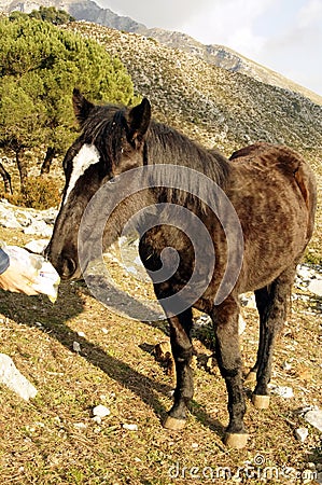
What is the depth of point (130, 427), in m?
3.814
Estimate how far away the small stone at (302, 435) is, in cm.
407.8
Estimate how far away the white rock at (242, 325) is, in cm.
641.8
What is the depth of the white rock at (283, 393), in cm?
496.9
